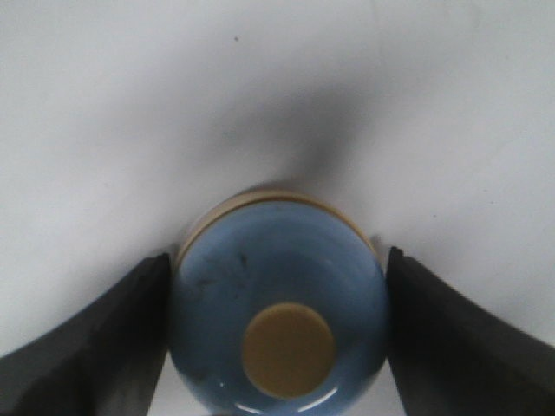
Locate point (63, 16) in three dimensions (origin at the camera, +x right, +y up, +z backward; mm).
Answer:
(-63, 51, -127)

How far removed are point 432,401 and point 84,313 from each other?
73mm

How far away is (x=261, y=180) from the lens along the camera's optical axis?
0.133 metres

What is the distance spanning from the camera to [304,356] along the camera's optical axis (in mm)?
88

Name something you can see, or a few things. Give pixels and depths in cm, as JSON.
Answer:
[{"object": "dome", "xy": [277, 303], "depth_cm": 9.1}]

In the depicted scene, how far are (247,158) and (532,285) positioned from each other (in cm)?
10.3

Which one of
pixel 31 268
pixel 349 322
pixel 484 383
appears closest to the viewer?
pixel 484 383

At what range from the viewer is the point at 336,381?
9.3 centimetres

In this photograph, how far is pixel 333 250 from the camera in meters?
0.098

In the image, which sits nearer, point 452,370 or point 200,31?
point 452,370

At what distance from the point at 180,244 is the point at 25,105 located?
6.1cm

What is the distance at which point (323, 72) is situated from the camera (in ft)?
0.442

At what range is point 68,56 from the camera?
0.127 m

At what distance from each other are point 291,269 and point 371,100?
0.068 metres

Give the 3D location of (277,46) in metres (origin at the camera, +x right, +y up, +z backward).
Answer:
(0.000, 0.044, -0.133)

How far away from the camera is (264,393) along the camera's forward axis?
0.091m

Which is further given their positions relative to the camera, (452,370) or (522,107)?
(522,107)

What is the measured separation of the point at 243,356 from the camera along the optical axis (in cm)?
8.7
